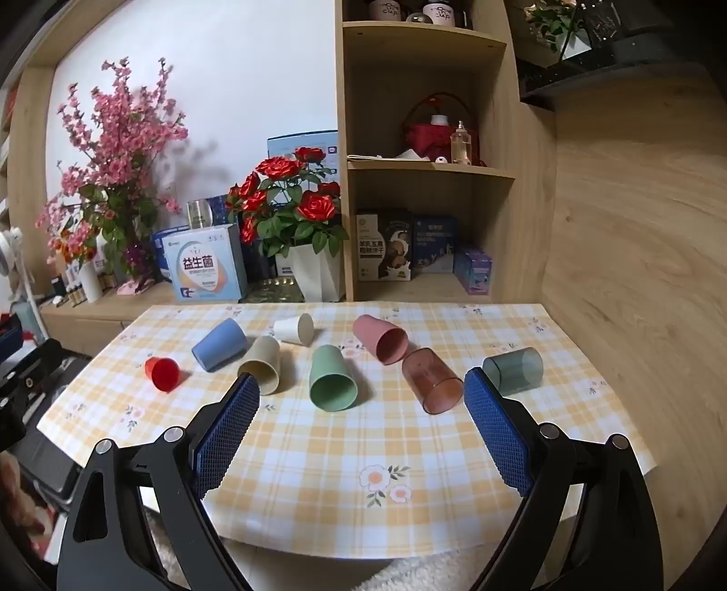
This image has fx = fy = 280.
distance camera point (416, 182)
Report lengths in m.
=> about 0.897 m
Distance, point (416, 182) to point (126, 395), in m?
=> about 1.023 m
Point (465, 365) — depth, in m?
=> about 0.485 m
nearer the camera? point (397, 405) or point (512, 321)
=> point (397, 405)
